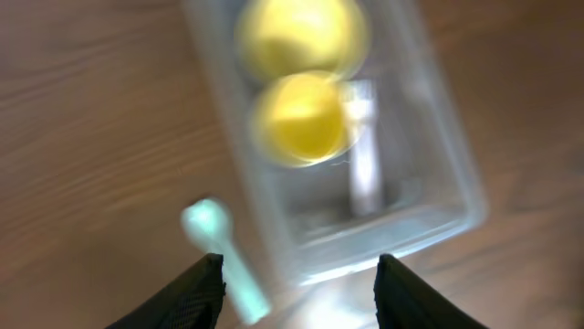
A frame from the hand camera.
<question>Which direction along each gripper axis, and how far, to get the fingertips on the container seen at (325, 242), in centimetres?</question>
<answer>Right 3.8 cm; down 17.2 cm; forward 21.2 cm.</answer>
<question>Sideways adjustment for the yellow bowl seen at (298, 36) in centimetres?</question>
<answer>Right 0.5 cm.</answer>
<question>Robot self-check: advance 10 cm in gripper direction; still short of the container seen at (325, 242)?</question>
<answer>Yes.</answer>
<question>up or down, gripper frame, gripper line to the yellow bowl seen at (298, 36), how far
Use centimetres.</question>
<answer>Up 5.5 cm.</answer>
